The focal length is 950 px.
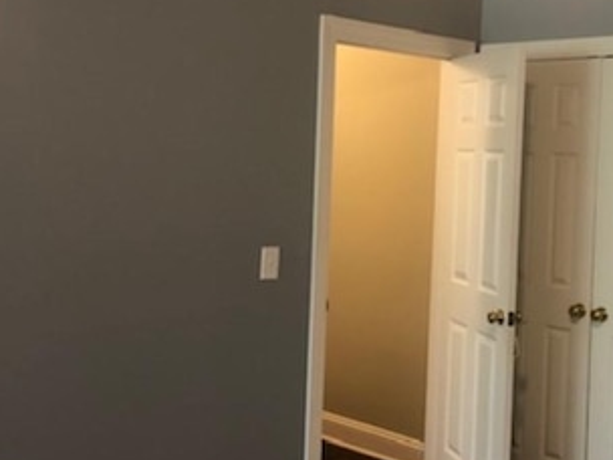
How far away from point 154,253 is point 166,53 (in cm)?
70

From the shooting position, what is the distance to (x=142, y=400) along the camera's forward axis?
3446mm

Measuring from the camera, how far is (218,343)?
3.61 m

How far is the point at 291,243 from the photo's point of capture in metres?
3.76

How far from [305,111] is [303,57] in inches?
8.4

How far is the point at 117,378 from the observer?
133 inches

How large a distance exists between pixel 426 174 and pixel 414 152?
141 millimetres

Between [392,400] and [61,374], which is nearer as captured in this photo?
[61,374]

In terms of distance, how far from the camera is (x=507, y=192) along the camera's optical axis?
3674 millimetres

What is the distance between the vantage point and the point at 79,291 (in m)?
3.27

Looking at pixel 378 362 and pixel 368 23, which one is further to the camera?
pixel 378 362

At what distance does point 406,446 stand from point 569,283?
1308 millimetres

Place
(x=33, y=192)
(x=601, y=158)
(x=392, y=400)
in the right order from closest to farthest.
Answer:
(x=33, y=192), (x=601, y=158), (x=392, y=400)

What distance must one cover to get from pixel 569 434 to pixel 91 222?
218 centimetres

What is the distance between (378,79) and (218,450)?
2.14 meters

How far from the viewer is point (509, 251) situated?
3.68 m

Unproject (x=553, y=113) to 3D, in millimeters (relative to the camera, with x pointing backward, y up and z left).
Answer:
(-4005, 505, -1072)

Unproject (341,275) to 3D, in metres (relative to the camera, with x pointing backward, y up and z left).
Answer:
(-5.20, -0.25, -0.20)

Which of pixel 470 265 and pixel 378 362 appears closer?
pixel 470 265

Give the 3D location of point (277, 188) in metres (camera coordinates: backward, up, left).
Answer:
(-3.70, 0.16, 0.11)

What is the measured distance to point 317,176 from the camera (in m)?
3.80

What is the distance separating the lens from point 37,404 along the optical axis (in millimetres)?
3222

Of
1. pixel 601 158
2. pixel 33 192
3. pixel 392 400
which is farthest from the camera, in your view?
pixel 392 400
